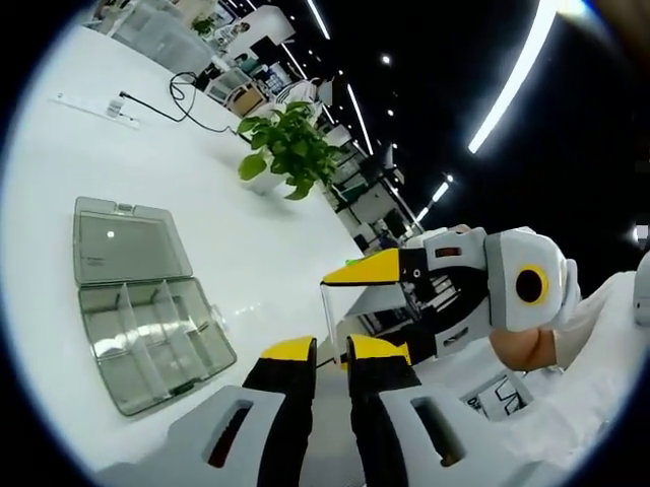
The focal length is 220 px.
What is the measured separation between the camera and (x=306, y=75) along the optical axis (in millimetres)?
4723

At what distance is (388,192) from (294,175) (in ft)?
18.400

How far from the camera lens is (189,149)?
0.433 metres

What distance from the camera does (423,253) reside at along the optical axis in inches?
5.28

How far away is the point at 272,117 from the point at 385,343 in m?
0.715

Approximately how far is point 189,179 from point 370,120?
5.664 meters

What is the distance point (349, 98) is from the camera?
15.144ft

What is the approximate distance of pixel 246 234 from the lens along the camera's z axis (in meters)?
0.478

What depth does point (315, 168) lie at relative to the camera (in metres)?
0.623

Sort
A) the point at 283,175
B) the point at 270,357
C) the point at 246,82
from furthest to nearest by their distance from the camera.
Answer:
the point at 246,82, the point at 283,175, the point at 270,357

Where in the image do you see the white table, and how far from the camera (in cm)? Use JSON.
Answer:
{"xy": [255, 255], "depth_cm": 46.3}

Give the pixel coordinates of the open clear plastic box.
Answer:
[153, 346]

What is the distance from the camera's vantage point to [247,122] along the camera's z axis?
0.521m

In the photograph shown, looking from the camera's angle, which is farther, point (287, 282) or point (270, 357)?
point (287, 282)

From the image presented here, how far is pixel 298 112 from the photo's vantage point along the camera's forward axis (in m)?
0.585

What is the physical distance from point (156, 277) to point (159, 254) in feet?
0.163

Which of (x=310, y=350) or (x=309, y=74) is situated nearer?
(x=310, y=350)

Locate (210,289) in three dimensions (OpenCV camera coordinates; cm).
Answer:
(-18.7, 7.4, 29.3)

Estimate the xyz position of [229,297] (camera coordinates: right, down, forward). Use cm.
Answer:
(-16.7, 9.1, 31.8)

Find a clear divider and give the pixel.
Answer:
[329, 314]
